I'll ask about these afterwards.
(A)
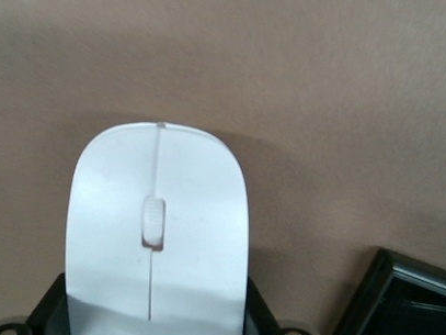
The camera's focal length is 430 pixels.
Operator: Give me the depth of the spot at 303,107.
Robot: That's 6.0 in.
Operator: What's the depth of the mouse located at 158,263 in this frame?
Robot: I'd say 4.8 in.
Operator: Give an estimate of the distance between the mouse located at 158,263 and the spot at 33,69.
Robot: Roughly 3.5 in.
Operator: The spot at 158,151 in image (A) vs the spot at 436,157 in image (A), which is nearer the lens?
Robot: The spot at 158,151 in image (A) is the nearer one.
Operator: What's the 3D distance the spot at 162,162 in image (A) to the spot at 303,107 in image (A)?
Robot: 2.3 in
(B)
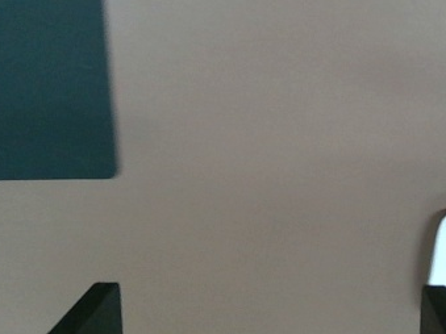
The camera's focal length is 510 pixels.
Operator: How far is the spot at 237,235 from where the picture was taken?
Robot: The camera is 19.1 in from the spot at 237,235.
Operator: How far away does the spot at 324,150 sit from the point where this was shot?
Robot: It's about 17.7 in away.
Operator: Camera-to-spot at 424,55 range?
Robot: Close to 16.3 in.
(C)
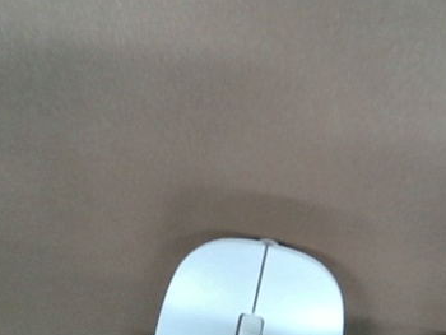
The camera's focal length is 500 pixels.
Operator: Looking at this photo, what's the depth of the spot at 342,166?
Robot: The depth is 5.9 in.
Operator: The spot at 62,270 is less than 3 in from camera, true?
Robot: No
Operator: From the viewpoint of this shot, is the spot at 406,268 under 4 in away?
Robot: No
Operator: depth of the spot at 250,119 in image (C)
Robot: About 6.0 in from the camera.
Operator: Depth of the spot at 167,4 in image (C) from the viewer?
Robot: Around 6.0 in.
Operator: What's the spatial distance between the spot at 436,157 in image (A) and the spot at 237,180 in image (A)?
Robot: I'd say 3.1 in.
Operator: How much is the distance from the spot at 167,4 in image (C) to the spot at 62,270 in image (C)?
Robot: Looks like 3.8 in.
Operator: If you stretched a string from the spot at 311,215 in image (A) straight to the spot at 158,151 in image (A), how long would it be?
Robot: 2.8 in or so.
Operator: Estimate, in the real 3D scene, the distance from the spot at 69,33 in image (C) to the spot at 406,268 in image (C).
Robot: Estimated: 5.0 in.
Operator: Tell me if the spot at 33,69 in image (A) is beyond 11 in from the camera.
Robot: No
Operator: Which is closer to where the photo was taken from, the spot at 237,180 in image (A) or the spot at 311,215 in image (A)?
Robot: The spot at 237,180 in image (A) is closer to the camera.
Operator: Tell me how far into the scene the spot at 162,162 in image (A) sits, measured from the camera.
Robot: Looks like 4.8 in.
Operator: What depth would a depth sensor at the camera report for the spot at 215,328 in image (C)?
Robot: 5.6 in or so.
